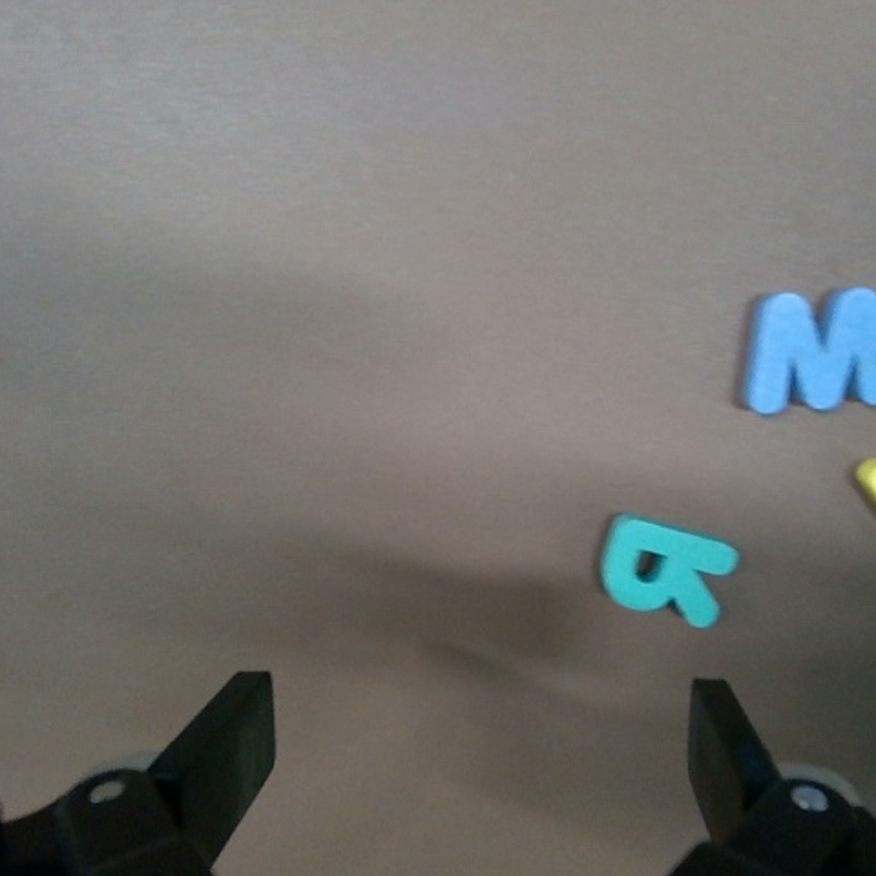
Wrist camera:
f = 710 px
Query: Should the arm shift up or down, in the image from its camera, to be aimed at the teal letter seen at (667, 566)?
Result: Up
Query: Side offset from my fingertips to the teal letter seen at (667, 566)? Use centimeters.
Result: Right: 4.9 centimeters
Query: Find the depth of the teal letter seen at (667, 566). Use centimeters.
Result: 19.5 centimeters
